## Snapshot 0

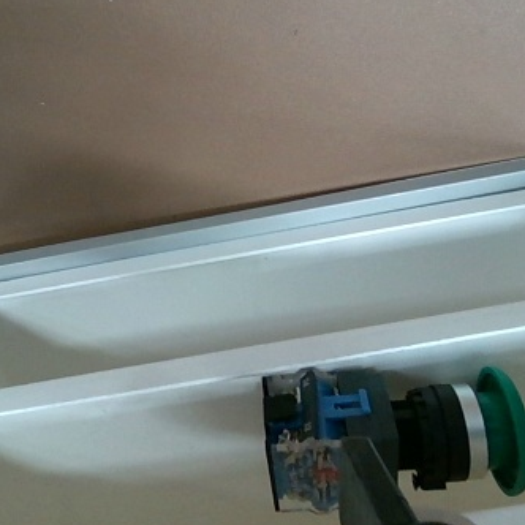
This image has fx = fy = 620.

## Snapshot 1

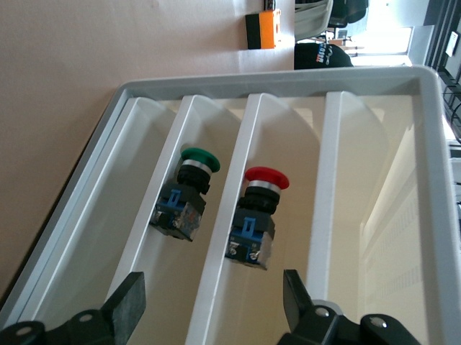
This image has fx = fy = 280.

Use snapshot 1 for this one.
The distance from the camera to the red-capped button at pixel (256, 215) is 20.9 cm.
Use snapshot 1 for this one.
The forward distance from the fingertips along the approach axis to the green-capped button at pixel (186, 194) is 6.9 cm.
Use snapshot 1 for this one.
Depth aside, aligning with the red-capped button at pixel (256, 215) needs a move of 2.8 cm right and 2.8 cm up.
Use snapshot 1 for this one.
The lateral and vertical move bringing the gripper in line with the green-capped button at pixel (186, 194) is 2.8 cm left and 4.1 cm up.
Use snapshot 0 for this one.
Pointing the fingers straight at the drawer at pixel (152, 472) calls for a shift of 0.7 cm left and 2.7 cm down.
